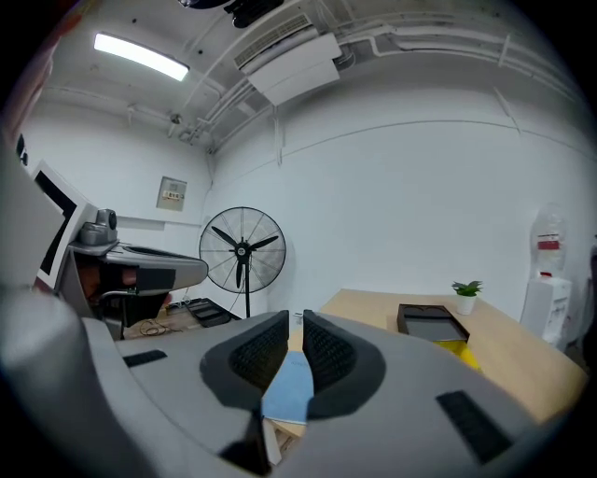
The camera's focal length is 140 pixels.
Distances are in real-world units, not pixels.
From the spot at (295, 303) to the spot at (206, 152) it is 3.01 m.
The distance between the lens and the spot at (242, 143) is 1.89 m.
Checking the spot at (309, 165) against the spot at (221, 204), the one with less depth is the spot at (309, 165).
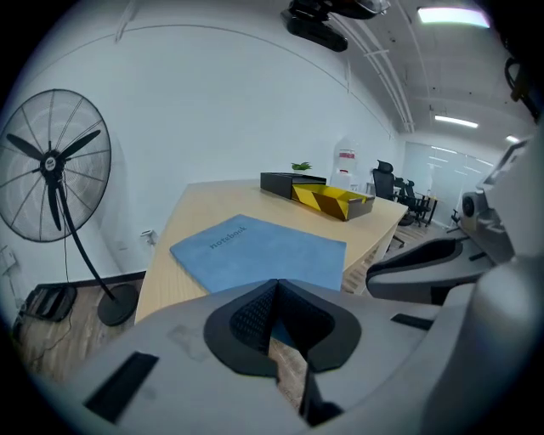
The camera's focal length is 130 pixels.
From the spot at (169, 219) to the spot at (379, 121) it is 3.65 m.
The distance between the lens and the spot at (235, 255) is 0.15 m.
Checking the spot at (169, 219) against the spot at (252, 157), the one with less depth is the spot at (169, 219).
